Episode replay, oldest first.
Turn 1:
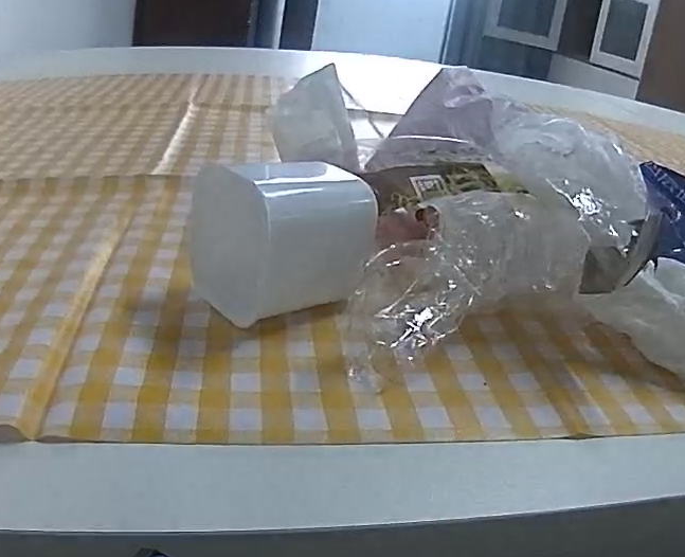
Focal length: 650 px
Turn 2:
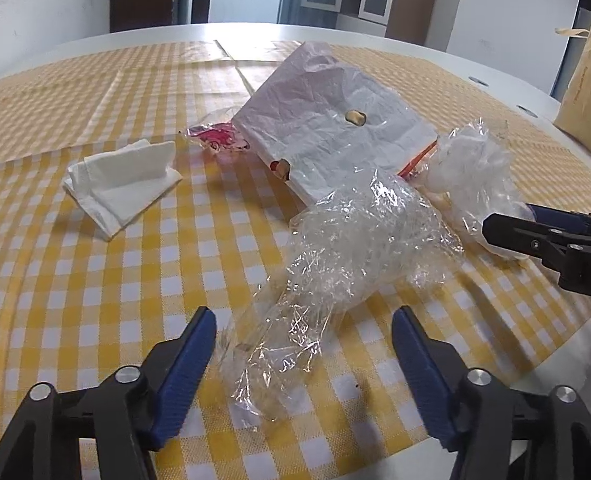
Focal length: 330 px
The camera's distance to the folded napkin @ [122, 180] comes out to 7 inches.
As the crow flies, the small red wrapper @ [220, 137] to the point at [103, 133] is 5 inches.
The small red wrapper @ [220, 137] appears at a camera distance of 9 inches.
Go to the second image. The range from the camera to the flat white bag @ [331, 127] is 8 inches.
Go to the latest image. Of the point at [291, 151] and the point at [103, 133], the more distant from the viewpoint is the point at [103, 133].
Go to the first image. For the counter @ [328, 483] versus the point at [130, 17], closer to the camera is the counter @ [328, 483].
